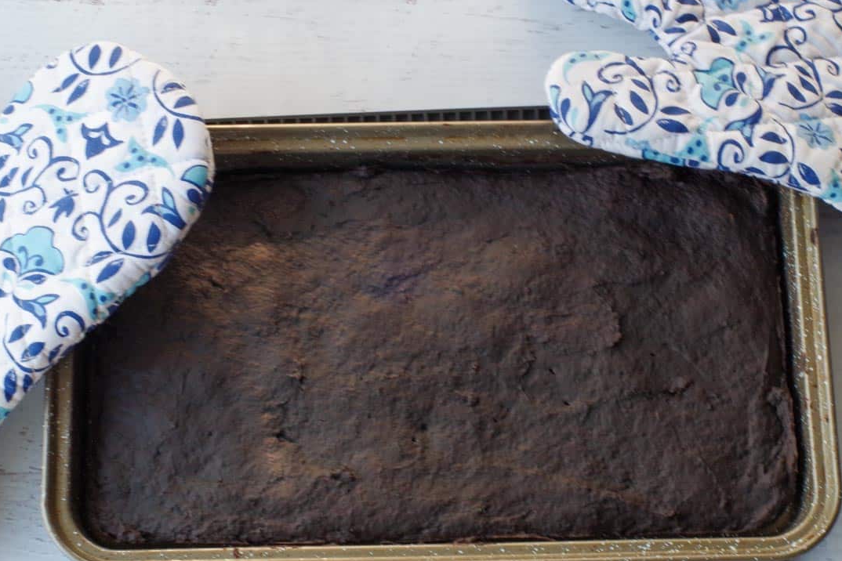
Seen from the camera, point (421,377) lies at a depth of 24.7 inches.
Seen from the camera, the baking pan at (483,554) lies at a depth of 23.9 inches.
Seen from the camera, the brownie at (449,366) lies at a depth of 24.7 inches.
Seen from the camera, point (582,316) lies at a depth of 24.9 inches.
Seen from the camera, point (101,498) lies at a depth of 24.7 inches.
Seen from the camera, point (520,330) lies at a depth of 24.9 inches.
